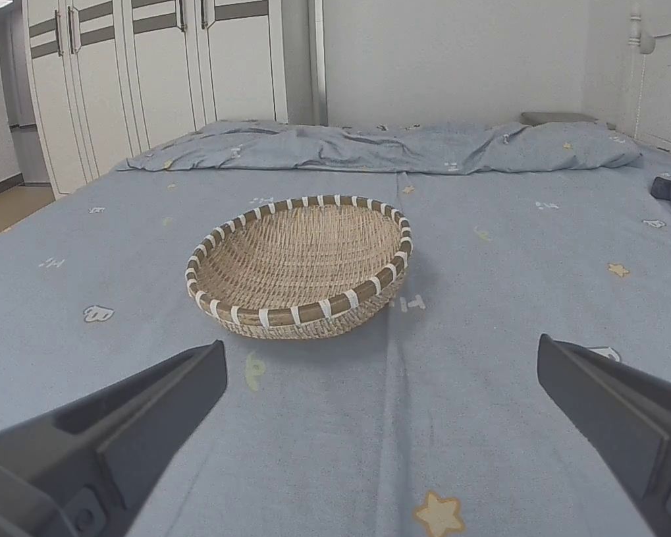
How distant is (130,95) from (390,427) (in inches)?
69.21

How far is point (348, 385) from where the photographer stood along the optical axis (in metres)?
0.333

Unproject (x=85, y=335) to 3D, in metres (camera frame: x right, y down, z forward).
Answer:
(-0.316, 0.099, 0.398)

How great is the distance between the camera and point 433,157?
83.3 centimetres

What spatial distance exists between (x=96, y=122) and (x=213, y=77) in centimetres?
74.9

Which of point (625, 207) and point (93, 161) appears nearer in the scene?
point (625, 207)

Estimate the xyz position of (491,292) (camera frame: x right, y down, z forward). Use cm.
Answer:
(20.1, 3.8, 42.4)

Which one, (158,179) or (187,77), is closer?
(158,179)

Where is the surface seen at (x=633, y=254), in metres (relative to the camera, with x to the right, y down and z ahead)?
(0.484, 0.005, 0.441)

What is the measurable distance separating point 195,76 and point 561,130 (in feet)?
4.826

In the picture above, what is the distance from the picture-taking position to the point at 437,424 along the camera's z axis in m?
0.288

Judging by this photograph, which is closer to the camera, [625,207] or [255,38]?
[625,207]

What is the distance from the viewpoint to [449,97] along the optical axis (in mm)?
1634

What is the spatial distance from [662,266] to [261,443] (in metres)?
0.593

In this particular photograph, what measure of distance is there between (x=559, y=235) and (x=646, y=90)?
113.6 centimetres

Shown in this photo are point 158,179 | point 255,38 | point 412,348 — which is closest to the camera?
point 412,348

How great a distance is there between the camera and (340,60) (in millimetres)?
1615

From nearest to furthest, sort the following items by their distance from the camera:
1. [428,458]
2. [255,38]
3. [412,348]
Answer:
[428,458] → [412,348] → [255,38]

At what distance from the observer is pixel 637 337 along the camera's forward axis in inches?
12.29

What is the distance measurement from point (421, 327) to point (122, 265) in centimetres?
47.7

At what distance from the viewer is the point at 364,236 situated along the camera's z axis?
0.508 metres

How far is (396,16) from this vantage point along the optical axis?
4.716ft

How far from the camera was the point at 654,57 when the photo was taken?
31.55 inches
